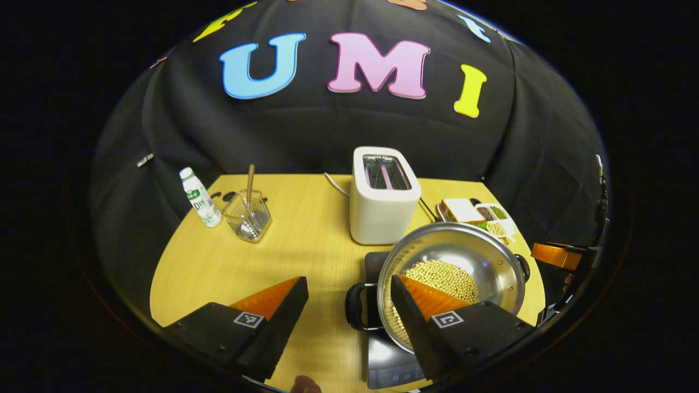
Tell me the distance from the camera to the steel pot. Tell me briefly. Estimated at 26.9 cm.
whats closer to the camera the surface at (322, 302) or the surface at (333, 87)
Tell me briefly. The surface at (322, 302).
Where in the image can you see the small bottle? (199, 196)
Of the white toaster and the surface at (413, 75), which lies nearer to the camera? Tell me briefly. Going with the white toaster.
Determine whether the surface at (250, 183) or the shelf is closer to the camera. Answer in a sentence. I don't see the shelf anywhere in the frame.
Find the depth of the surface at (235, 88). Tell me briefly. About 41.3 cm.
